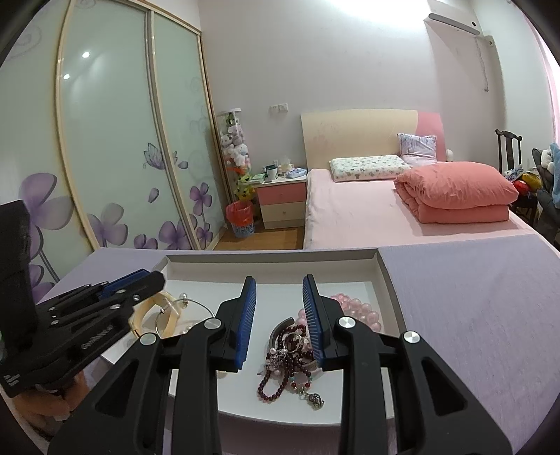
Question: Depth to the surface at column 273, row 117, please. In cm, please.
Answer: Close to 194.9 centimeters.

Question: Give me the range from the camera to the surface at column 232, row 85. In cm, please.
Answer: It's roughly 184.5 centimeters from the lens.

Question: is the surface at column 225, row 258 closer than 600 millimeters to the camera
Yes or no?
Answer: Yes.

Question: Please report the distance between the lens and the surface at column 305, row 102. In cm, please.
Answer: The camera is 183.3 centimeters from the surface at column 305, row 102.

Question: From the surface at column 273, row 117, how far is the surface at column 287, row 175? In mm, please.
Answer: Straight line: 623 millimeters.

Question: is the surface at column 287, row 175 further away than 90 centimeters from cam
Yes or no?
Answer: Yes.

